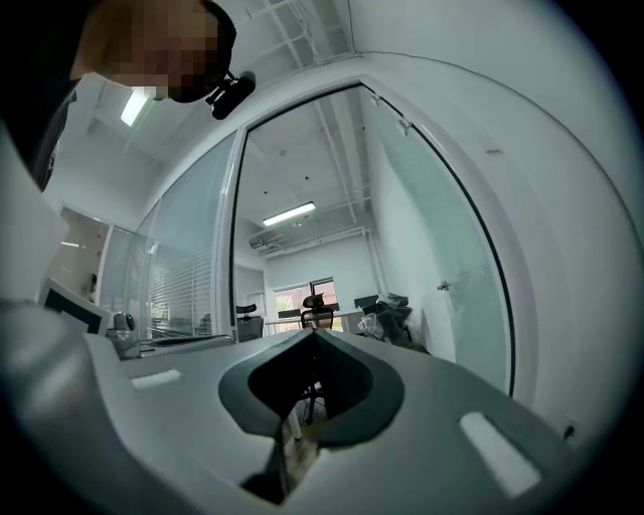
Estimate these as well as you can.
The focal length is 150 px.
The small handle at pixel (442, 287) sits 37.5 in from the camera.
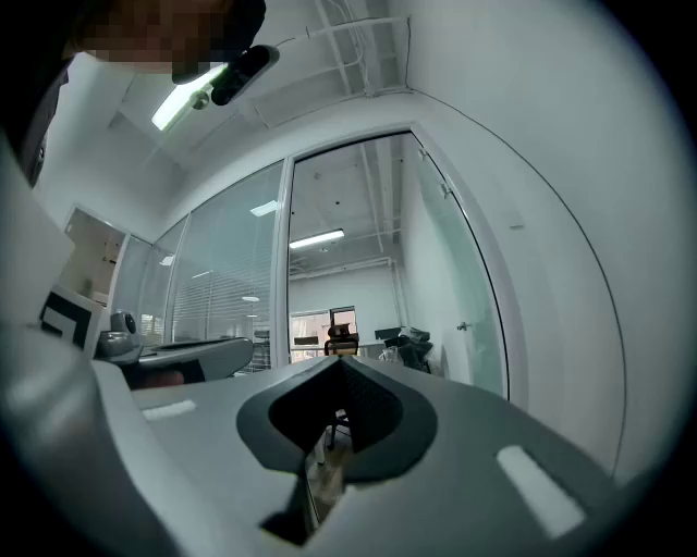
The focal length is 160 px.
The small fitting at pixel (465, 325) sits 44.9 in from the camera.
